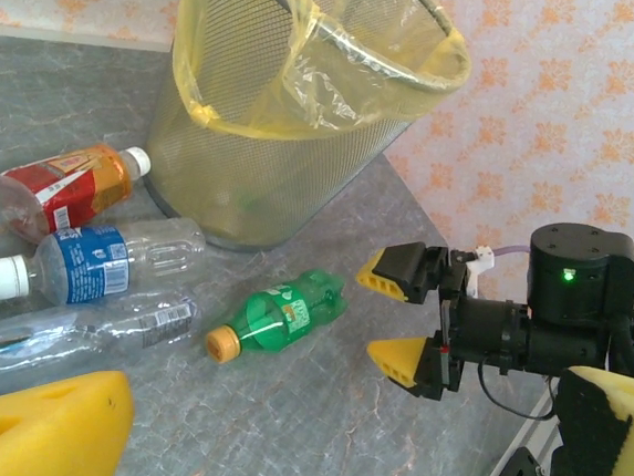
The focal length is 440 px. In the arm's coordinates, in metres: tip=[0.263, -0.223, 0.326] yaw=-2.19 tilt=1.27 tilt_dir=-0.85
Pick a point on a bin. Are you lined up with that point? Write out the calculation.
Bin: pixel (286, 96)
Going straight down, the gripper lands: below the image
Error right in the image ≈ 0.005 m
Error up in the image ≈ 0.221 m
Image right, in the arm's axes = (cos(yaw), sin(yaw)) = (cos(-2.19), sin(-2.19)) = (-0.580, -0.814)
Image up, in the arm's axes = (-sin(yaw), cos(yaw)) = (0.814, -0.580)
Move = error right × image right + error up × image up = 0.005 × (-0.580, -0.814) + 0.221 × (0.814, -0.580) = (0.177, -0.132) m
Target = tip + move = (0.263, -0.223) + (0.177, -0.132) = (0.440, -0.355) m
Distance to move = √(0.177² + (-0.132)²) = 0.221 m
Lined up (within 0.02 m)? 0.221 ≥ 0.02, so no
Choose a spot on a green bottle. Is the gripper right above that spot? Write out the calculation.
Green bottle: pixel (277, 313)
Going straight down, the gripper lands: below the image
Error right in the image ≈ 0.098 m
Error up in the image ≈ 0.179 m
Image right, in the arm's axes = (cos(yaw), sin(yaw)) = (cos(-2.19), sin(-2.19)) = (-0.580, -0.814)
Image up, in the arm's axes = (-sin(yaw), cos(yaw)) = (0.814, -0.580)
Move = error right × image right + error up × image up = 0.098 × (-0.580, -0.814) + 0.179 × (0.814, -0.580) = (0.089, -0.184) m
Target = tip + move = (0.263, -0.223) + (0.089, -0.184) = (0.352, -0.407) m
Distance to move = √(0.089² + (-0.184)²) = 0.204 m
Lined up (within 0.02 m)? 0.204 ≥ 0.02, so no
